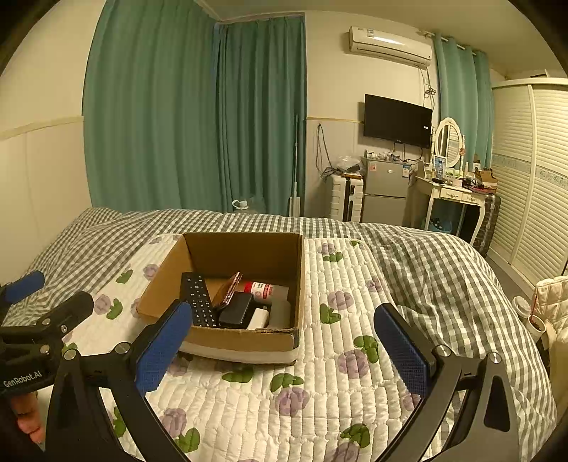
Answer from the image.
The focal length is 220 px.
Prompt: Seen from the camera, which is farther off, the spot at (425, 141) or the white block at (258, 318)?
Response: The spot at (425, 141) sits farther back.

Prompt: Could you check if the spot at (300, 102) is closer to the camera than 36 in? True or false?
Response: False

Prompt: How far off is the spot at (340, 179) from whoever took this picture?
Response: 168.4 cm, roughly.

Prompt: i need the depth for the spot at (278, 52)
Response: It's 167.6 cm away.

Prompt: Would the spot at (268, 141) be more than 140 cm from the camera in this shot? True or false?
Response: True

